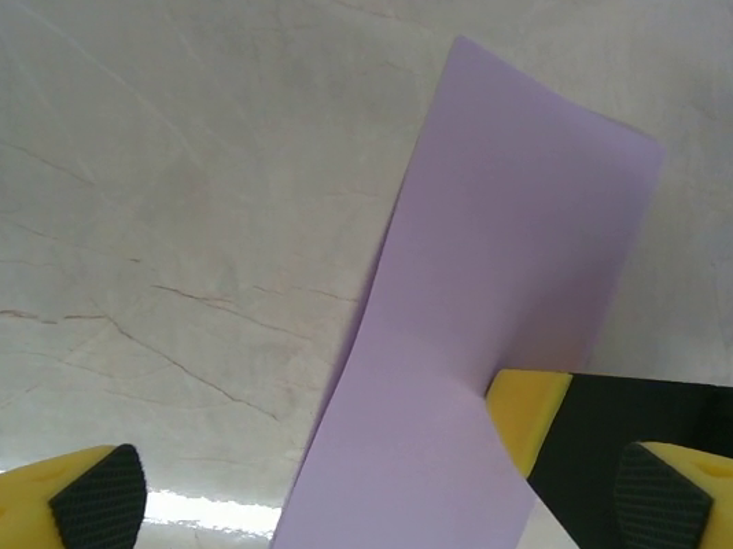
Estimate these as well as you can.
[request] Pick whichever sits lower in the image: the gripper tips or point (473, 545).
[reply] Point (473, 545)
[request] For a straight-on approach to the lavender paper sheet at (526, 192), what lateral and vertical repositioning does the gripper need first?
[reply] Right 5.5 centimeters / up 1.2 centimeters
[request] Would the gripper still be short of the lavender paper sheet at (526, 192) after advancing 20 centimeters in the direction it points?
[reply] No
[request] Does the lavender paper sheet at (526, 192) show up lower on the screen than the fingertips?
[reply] No
